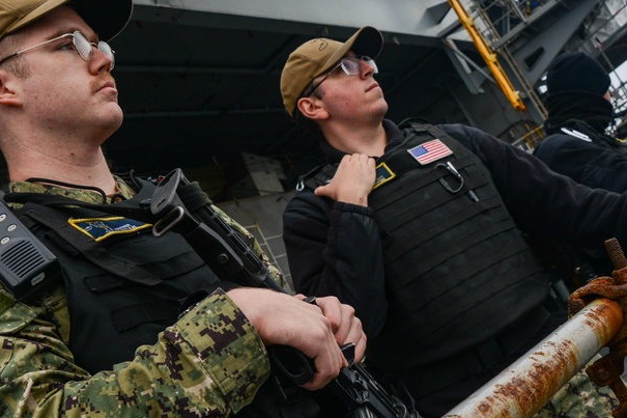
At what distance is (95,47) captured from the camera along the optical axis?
5.00ft

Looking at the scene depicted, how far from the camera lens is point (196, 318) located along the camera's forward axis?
1.05 m

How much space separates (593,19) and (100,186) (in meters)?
13.1

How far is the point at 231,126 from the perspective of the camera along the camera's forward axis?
10.5 meters

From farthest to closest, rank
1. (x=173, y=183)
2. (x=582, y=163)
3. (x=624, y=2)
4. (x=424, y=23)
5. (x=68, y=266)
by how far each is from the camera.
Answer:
(x=624, y=2), (x=424, y=23), (x=582, y=163), (x=173, y=183), (x=68, y=266)

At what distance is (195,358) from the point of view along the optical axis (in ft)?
3.29

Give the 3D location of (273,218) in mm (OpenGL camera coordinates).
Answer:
(-615, -139, -9753)

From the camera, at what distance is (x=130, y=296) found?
118cm

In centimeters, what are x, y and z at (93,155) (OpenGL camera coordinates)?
(-51, 13, -149)

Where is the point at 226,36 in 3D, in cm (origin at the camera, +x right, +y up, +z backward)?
(-110, 216, -806)

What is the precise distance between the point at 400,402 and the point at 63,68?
1043 millimetres

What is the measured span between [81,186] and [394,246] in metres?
1.12

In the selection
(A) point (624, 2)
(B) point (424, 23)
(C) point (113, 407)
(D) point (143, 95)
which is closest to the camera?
(C) point (113, 407)

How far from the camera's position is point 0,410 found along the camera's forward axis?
95 centimetres

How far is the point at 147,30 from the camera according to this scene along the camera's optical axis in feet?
23.3

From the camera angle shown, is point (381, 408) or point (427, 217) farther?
point (427, 217)

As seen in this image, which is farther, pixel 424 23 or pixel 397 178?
pixel 424 23

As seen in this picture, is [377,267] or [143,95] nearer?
[377,267]

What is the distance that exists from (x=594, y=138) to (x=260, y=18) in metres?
4.79

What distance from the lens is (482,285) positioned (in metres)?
2.11

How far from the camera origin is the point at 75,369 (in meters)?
1.05

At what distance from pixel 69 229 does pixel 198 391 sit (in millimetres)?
406

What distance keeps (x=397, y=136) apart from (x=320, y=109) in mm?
312
